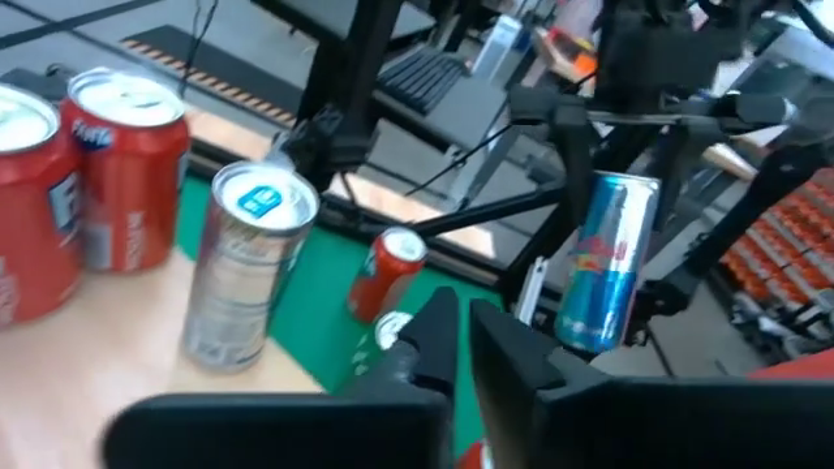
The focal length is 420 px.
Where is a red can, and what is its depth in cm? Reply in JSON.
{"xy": [123, 112], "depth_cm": 22.9}
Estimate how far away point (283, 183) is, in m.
0.224
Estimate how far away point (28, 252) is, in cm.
21.0
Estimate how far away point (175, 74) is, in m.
2.268
